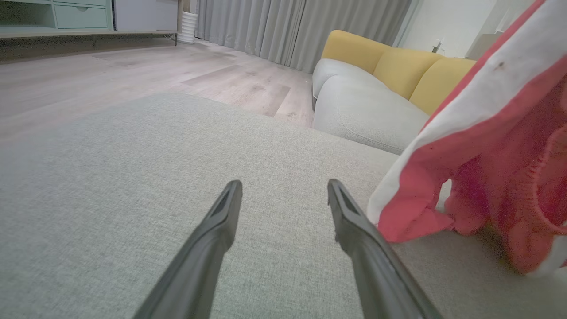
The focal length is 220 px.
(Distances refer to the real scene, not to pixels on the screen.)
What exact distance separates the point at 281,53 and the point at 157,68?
221.0 centimetres

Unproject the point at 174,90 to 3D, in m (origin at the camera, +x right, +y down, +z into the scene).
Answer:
(-0.708, -0.511, 1.395)

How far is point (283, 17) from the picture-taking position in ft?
10.310

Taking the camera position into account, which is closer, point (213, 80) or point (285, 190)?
point (285, 190)

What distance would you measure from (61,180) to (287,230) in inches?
8.31

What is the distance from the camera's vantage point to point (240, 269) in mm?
164

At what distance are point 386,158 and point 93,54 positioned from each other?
85.43 inches

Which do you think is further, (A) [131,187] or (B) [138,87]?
(B) [138,87]

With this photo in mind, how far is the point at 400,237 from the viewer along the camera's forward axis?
20.9 cm

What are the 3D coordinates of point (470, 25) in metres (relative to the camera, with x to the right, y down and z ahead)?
(1.398, -1.067, 1.532)

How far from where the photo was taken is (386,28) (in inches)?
119.55

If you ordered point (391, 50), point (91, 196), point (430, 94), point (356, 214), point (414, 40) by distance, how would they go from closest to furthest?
1. point (356, 214)
2. point (91, 196)
3. point (430, 94)
4. point (391, 50)
5. point (414, 40)

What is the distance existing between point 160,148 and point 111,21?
84.06 inches

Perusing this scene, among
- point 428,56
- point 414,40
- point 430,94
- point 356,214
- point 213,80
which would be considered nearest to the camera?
point 356,214

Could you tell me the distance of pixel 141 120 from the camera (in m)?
0.304

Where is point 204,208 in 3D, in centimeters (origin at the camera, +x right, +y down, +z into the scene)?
(-7.2, 3.6, 19.8)

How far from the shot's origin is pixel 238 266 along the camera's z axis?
0.164 metres

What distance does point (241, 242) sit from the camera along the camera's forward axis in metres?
0.181

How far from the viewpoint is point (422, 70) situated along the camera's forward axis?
1.468 m

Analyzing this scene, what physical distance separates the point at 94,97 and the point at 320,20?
3091 millimetres

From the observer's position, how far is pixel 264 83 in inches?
84.36

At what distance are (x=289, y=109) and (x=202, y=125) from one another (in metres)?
1.438
